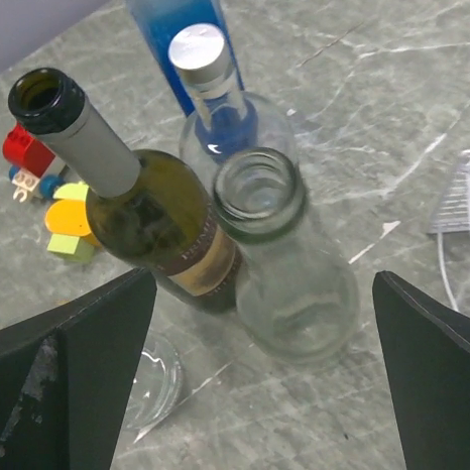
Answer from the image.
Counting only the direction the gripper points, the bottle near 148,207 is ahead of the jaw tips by 3.4 in.
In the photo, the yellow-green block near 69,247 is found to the left of the gripper.
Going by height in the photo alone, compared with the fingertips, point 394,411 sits lower.
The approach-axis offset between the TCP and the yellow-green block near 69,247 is 7.3 in.
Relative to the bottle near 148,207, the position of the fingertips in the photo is lower.
